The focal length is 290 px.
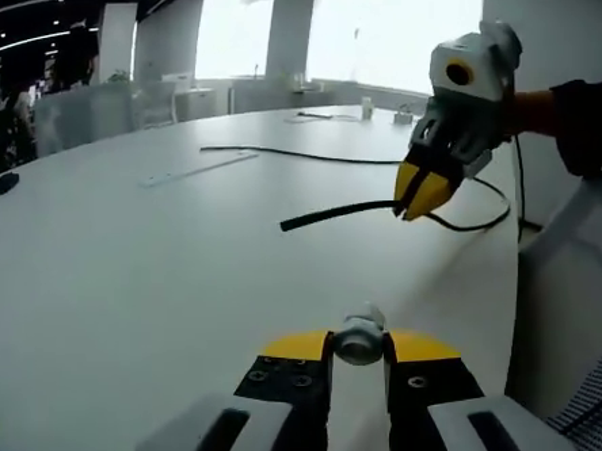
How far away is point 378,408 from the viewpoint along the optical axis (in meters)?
0.164

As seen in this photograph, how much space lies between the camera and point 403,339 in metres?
0.095

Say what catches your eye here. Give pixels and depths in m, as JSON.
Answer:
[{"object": "gland", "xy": [359, 333], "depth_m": 0.117}]

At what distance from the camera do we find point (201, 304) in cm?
25.3

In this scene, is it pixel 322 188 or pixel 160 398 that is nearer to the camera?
pixel 160 398

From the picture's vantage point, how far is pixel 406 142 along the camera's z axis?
3.029 feet

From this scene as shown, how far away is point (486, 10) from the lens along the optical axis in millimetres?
1441

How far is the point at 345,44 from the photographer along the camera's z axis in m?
2.408

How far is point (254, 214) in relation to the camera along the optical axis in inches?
16.20

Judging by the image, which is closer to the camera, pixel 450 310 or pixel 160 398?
pixel 160 398

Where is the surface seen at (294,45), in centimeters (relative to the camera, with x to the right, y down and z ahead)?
(-15.0, -196.5, 271.7)

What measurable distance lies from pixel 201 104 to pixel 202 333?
355.3 centimetres

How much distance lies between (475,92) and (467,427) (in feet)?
0.811

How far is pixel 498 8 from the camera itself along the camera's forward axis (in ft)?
4.481

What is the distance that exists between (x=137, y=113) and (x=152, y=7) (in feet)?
18.902

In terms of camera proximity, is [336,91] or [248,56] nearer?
[336,91]

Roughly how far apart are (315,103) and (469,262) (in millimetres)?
2651

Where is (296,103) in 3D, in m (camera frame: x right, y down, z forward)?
(-0.080, -1.199, 2.665)
